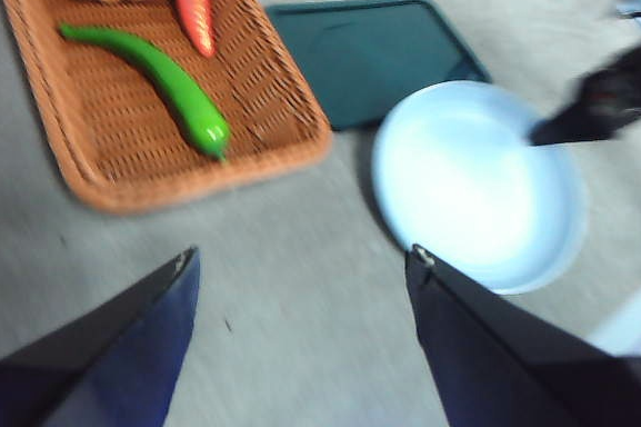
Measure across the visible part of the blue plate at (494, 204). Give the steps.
Real size ≈ 22.0 cm
Edge pixels: (377, 133), (584, 230)
Size in pixels = √((584 - 377)² + (230 - 133)²) = 229 px
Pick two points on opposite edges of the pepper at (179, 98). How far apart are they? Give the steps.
Real size ≈ 14.4 cm
Edge pixels: (93, 27), (228, 139)
Size in pixels = √((228 - 93)² + (139 - 27)²) = 175 px
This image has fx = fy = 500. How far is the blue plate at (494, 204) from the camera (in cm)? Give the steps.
Distance from the camera = focal length × real size / size in pixels = 500 × 22.0 / 229 = 48.0 cm
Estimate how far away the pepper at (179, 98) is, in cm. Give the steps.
Distance from the camera = focal length × real size / size in pixels = 500 × 14.4 / 175 = 41.1 cm
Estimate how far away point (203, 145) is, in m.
0.380
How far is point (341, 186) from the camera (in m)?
0.452
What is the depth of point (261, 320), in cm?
35.7
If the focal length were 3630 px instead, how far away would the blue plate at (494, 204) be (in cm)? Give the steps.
Distance from the camera = focal length × real size / size in pixels = 3630 × 22.0 / 229 = 348.7 cm
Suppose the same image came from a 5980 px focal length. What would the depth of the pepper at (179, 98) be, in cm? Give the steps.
Distance from the camera = focal length × real size / size in pixels = 5980 × 14.4 / 175 = 492.1 cm
